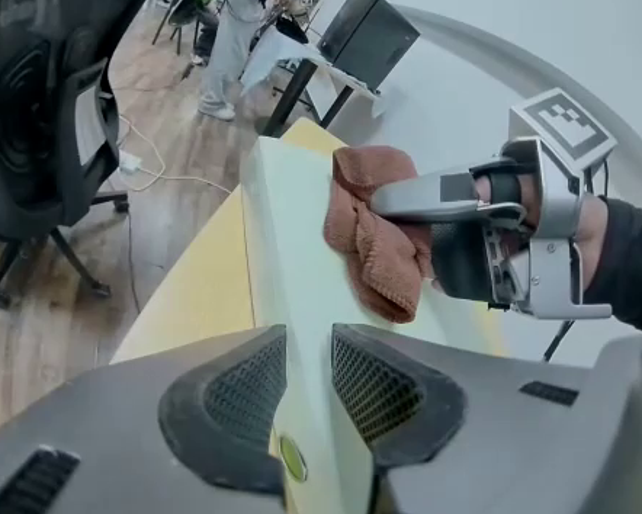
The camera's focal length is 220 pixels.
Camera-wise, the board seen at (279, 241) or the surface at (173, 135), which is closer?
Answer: board seen at (279, 241)
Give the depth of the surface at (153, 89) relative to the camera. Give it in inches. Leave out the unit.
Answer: 41.6
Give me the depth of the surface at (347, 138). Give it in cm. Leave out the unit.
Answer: 176.4
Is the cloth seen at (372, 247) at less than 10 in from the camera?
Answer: Yep.
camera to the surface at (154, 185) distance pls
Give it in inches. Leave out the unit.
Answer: 33.7
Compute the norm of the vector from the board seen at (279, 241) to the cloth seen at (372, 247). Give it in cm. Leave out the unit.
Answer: 6.0
